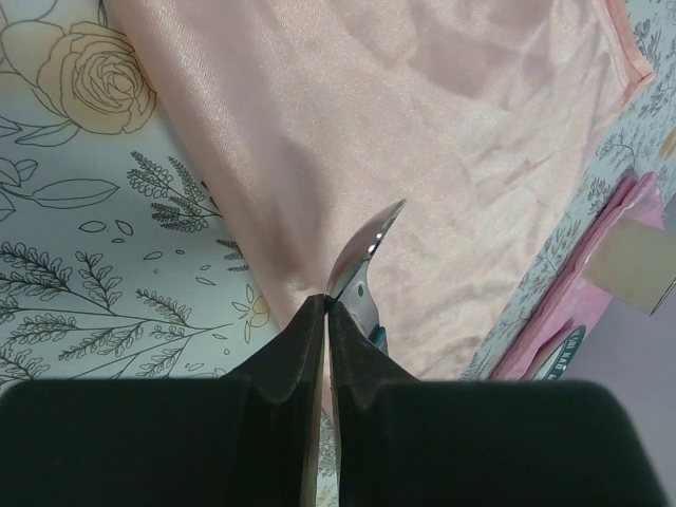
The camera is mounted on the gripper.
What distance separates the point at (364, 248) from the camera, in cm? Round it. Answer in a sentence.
The camera's distance to the point at (364, 248) comes out to 14 cm.
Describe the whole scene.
A dark gripper reaches in from the bottom, with a shiny metal object at its fingertips. Below it, a pale pink cloth lies over a light fabric printed with flowers and leaves. At the right are a brighter pink item, a tan piece and an oval green label.
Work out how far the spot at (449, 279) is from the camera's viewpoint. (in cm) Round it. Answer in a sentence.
The camera sees the spot at (449, 279) at a depth of 28 cm.
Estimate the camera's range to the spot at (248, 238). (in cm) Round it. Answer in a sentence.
The range from the camera to the spot at (248, 238) is 15 cm.
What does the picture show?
A dark gripper with a shiny metal object at its tips, above a pale pink cloth on a floral-patterned fabric.
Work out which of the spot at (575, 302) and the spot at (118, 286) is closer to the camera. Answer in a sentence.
In the comparison between the spot at (575, 302) and the spot at (118, 286), the closer to the camera is the spot at (118, 286).
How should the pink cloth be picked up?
Pinch a raised fold or edge.
